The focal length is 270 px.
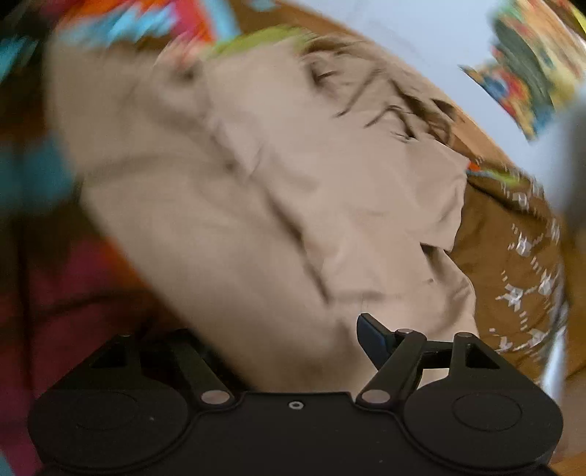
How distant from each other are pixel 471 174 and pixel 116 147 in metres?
0.508

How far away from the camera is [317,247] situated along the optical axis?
200mm

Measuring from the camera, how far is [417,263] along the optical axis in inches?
9.19

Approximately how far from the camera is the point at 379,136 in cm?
39.6

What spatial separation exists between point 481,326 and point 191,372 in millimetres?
269

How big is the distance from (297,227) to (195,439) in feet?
0.571

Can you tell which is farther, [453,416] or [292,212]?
[292,212]

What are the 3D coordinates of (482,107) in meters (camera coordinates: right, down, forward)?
(0.426, -0.333, 0.451)

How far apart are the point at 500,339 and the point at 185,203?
1.021 ft

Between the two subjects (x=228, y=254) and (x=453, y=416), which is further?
(x=228, y=254)

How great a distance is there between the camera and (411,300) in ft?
0.657

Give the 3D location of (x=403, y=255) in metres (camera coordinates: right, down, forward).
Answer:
(0.098, 0.003, 0.237)

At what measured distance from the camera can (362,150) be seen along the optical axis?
0.354m

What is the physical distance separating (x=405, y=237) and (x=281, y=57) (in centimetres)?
39.7

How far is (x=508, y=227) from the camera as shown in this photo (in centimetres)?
32.9

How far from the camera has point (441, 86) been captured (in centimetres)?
48.2

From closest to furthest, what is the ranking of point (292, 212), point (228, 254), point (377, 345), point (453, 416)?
point (453, 416), point (377, 345), point (228, 254), point (292, 212)

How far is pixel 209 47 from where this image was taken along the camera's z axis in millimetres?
365

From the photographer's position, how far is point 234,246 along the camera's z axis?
0.546 ft

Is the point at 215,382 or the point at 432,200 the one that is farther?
the point at 432,200

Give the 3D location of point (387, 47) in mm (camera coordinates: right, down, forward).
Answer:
(220, -500, 497)

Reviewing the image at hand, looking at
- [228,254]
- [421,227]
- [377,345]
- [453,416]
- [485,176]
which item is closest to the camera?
[453,416]

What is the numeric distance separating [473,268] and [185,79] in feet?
1.493
